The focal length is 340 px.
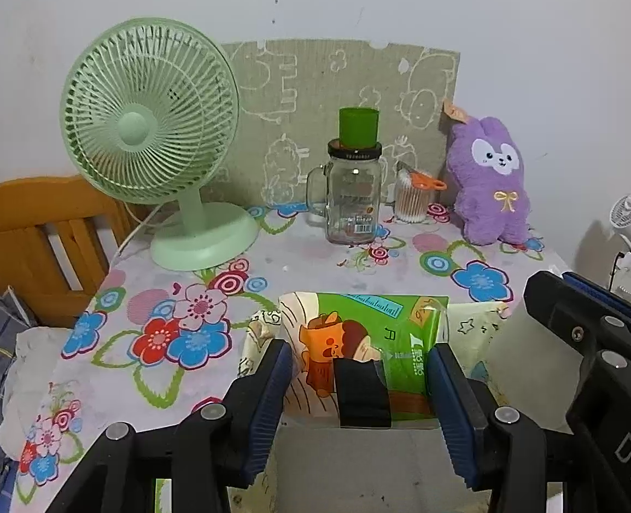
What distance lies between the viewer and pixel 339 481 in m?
0.209

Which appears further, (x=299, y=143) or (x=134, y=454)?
(x=299, y=143)

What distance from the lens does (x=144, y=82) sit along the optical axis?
0.266 m

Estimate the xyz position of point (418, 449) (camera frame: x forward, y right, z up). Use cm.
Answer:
(22.5, 7.7, -15.3)

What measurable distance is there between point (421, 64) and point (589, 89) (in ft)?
1.242

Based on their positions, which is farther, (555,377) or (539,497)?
(555,377)

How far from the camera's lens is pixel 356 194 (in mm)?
430

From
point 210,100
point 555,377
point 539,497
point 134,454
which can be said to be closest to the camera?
point 539,497

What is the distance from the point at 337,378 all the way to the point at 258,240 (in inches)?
15.95

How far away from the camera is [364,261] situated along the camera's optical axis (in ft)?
1.460

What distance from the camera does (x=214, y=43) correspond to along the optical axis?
0.270 metres

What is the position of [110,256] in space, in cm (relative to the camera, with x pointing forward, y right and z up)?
(63.3, -44.9, 0.1)

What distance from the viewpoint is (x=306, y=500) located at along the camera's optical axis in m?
0.197

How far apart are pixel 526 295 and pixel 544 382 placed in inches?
1.44

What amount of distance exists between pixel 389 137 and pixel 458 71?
16.9 centimetres

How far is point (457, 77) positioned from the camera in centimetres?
46.7

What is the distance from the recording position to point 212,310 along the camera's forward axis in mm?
374

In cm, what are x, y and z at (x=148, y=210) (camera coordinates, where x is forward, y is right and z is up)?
(57.8, -31.8, 8.6)

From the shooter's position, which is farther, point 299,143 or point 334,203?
point 299,143

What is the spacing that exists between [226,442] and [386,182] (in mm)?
556

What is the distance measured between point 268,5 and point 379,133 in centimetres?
28.2

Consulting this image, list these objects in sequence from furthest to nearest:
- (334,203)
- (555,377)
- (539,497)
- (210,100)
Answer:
1. (334,203)
2. (210,100)
3. (555,377)
4. (539,497)

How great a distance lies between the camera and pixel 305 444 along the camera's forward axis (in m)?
0.236
